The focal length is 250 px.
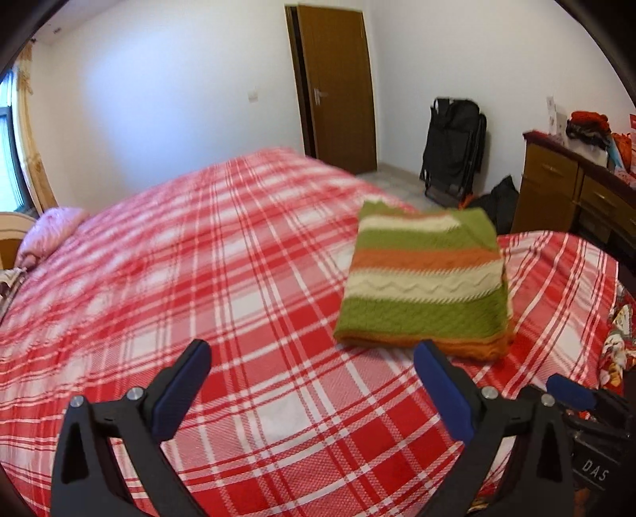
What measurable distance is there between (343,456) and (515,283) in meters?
0.32

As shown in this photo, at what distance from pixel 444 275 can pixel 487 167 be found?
5.916 ft

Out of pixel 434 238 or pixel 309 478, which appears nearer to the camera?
pixel 309 478

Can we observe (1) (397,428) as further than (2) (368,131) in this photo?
No

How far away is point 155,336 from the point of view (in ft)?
0.92

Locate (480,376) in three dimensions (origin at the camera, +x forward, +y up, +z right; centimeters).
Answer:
(19.0, -11.0, 17.7)

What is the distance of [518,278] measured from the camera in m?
0.26

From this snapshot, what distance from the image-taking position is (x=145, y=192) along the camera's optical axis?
3.549 feet

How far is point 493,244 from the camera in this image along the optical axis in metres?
0.24

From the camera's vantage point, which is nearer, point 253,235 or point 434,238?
point 434,238

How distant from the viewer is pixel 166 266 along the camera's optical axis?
1.368 feet

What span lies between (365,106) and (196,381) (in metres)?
2.82

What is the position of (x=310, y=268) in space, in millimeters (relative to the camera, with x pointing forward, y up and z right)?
(358, 4, -1)

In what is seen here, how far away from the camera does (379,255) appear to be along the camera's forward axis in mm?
295

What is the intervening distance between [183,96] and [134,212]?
1529mm

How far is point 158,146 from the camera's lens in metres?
1.66

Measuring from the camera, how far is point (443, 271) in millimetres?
256
